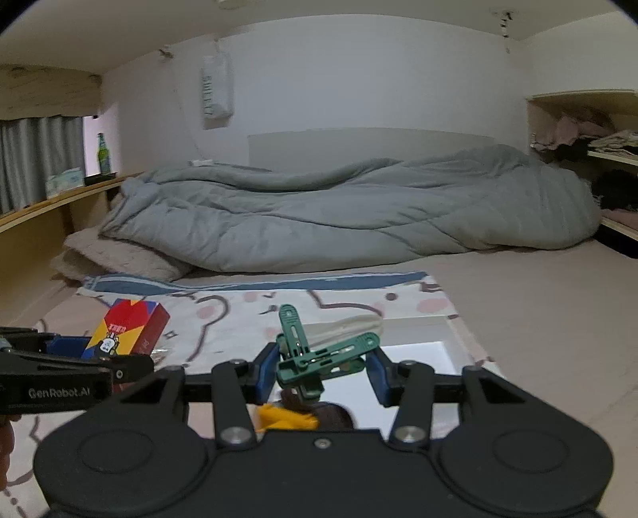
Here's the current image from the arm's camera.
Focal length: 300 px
1. Depth of the low bed at 518,287 from the viewer?
roughly 0.617 m
2. If I drew a straight line from the spot at 480,496 to the green bottle at 103,154, how long would it be?
roughly 1.641 m
3. Could you tell me how far apart the low bed at 518,287 and the spot at 309,60 really are?
roughly 1.192 m
4. From where this photo was taken, how far away is the spot at 369,73?
roughly 1.071 m
5. How much greater is the camera distance to the spot at 302,297 than to the spot at 480,496?
roughly 0.583 m
